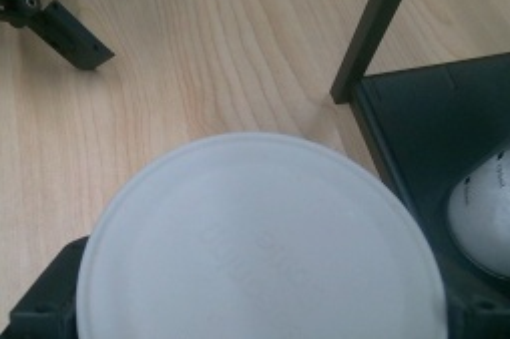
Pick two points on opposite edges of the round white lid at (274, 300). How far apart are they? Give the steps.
Physical span ≈ 6.0 cm
Endpoints: (79, 300), (444, 300)
Apparent span = 444 - 79 = 365 px
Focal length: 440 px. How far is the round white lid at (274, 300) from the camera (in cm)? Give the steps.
Distance from the camera = focal length · physical span / apparent span = 440 · 6.0 / 365 = 7.2 cm
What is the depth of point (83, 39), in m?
0.222
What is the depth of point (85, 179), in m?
0.221
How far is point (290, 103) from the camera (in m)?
0.243
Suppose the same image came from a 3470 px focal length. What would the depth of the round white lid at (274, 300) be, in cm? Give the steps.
Distance from the camera = focal length · physical span / apparent span = 3470 · 6.0 / 365 = 57.0 cm
